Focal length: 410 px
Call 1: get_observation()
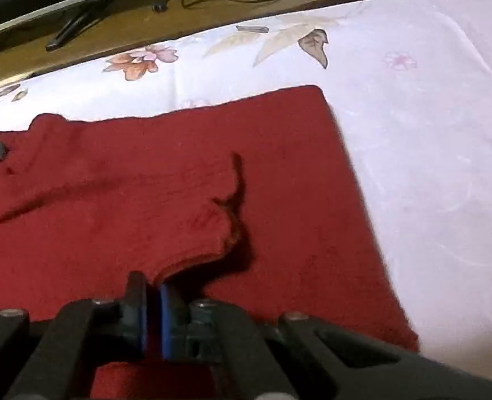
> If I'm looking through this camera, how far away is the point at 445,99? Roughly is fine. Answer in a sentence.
I'd say 25 centimetres.
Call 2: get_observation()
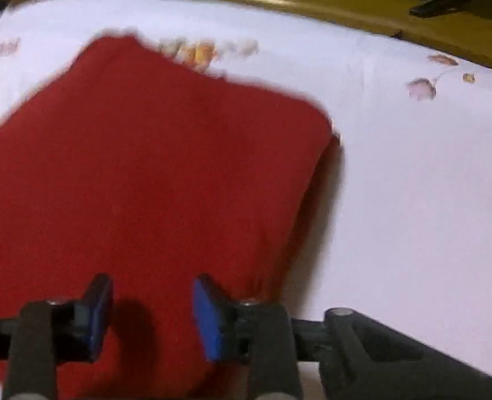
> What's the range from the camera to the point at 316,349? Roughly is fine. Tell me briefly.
9 centimetres or so.
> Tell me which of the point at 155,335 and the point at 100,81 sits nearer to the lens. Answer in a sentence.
The point at 155,335 is the nearer one.
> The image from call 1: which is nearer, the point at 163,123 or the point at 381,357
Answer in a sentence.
I'd say the point at 381,357.
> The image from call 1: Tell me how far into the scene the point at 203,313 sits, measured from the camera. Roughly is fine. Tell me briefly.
Looks like 10 centimetres.
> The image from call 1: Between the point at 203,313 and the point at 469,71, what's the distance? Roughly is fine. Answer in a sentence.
I'd say 27 centimetres.
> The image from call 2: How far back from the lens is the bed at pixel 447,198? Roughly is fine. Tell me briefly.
Depth: 26 centimetres.
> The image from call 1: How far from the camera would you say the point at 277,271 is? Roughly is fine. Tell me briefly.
Around 15 centimetres.
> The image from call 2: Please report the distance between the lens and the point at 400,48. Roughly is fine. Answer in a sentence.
I'd estimate 43 centimetres.
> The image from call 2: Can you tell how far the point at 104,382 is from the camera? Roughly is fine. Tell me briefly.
About 13 centimetres.
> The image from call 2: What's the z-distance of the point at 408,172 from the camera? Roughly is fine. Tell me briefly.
About 28 centimetres from the camera.
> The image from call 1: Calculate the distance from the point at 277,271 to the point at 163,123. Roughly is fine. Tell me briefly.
Straight line: 13 centimetres.
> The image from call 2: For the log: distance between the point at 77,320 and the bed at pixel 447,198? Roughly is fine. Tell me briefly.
About 25 centimetres.
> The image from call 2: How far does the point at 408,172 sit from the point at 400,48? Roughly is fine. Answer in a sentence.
It's about 22 centimetres.
